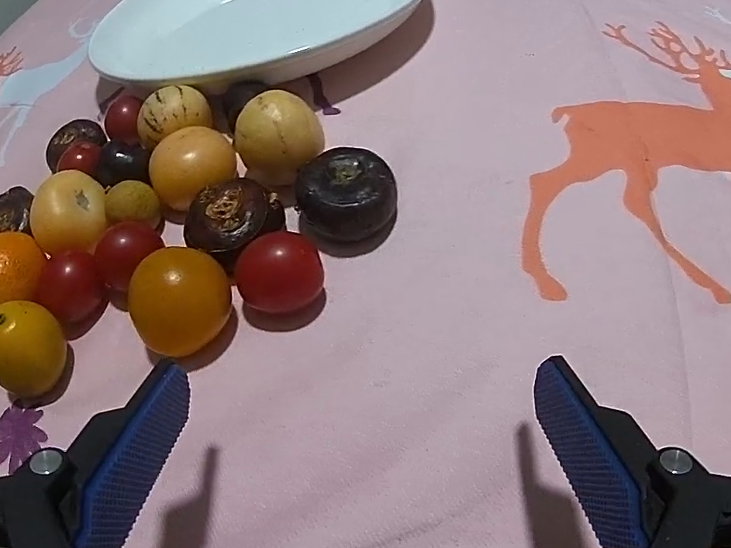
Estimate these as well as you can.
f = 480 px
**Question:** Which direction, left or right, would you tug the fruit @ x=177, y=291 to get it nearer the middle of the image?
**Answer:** Right

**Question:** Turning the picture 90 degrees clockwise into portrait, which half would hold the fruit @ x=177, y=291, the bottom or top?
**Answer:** Top

